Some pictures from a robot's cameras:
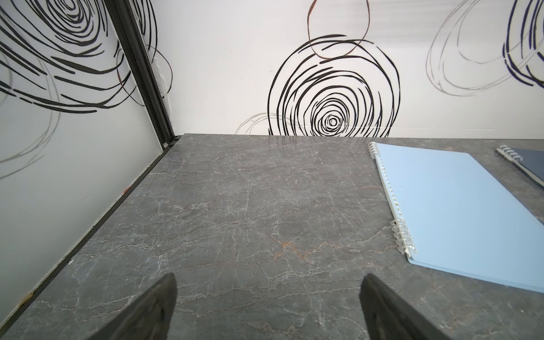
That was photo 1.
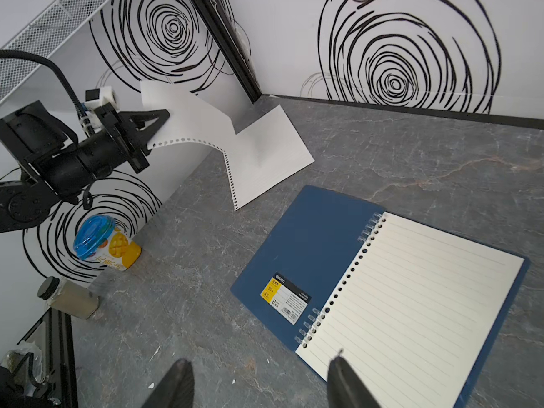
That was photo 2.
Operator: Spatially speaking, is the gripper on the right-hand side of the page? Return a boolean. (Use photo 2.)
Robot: False
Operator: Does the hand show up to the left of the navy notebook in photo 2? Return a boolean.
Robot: True
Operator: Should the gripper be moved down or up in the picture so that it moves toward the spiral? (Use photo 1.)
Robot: Up
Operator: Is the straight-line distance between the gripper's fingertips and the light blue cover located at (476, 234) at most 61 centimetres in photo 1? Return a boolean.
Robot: True
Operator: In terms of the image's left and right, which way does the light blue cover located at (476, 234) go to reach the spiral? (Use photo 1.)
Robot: Left
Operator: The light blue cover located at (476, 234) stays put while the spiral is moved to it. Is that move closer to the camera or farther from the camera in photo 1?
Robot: Closer
